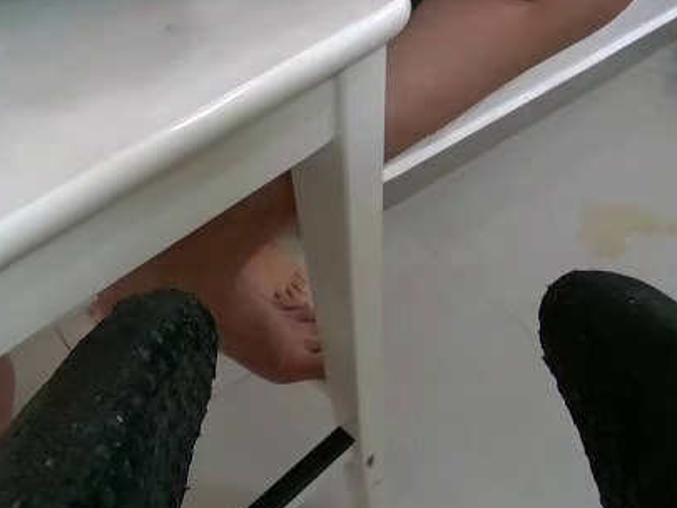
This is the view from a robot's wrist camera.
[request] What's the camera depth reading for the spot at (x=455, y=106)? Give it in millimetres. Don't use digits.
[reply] four hundred forty-two millimetres
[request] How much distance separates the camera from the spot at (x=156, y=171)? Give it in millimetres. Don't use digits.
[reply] two hundred sixty-one millimetres
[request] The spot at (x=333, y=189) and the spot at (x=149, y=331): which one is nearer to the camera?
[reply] the spot at (x=149, y=331)
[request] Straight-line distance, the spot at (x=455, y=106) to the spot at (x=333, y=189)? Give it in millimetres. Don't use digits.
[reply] one hundred five millimetres
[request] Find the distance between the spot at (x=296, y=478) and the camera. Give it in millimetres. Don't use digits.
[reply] six hundred forty-five millimetres
